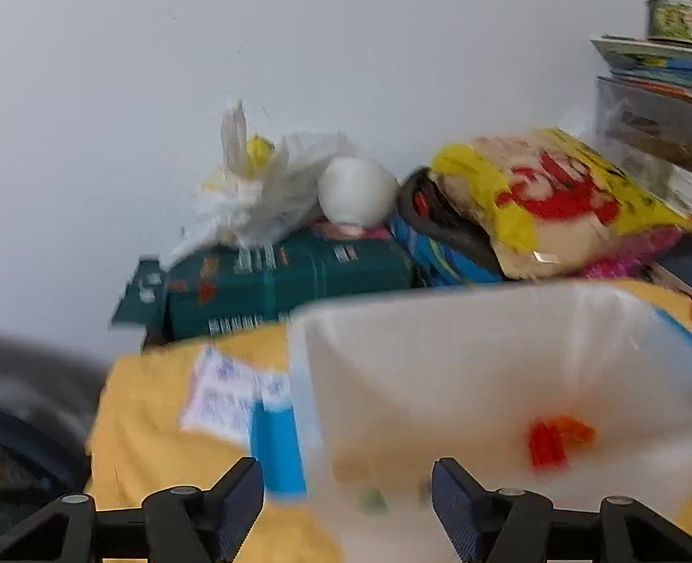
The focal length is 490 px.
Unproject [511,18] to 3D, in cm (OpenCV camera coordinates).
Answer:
(22.7, -37.8, 59.4)

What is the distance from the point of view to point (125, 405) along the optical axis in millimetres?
400

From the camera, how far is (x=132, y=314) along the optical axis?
1.671 ft

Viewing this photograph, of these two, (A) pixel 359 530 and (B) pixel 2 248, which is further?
(B) pixel 2 248

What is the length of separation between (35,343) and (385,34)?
2.316 ft

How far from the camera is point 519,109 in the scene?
2.157 feet

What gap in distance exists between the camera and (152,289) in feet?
1.87

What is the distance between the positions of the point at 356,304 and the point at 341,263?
0.641 ft

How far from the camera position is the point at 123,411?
0.40 metres

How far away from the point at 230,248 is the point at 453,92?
1.199 ft

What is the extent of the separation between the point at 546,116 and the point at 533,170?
25.1 cm

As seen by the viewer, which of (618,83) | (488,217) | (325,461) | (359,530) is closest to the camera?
(359,530)

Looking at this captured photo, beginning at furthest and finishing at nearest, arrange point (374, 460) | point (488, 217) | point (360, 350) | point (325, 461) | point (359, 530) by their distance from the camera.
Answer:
point (488, 217)
point (374, 460)
point (360, 350)
point (325, 461)
point (359, 530)

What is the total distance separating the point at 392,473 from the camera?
1.207 feet

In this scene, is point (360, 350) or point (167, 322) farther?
point (167, 322)

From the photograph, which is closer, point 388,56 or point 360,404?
point 360,404

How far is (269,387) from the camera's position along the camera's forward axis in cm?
41.6

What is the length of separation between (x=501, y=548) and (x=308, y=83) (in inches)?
24.30

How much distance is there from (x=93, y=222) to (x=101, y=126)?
0.456 ft

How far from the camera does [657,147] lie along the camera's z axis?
0.51 m

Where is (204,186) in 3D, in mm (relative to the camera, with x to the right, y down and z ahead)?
(-153, -106, 517)

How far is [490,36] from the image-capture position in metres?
0.60

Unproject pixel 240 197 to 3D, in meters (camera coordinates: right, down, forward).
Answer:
(-0.105, -0.086, 0.485)
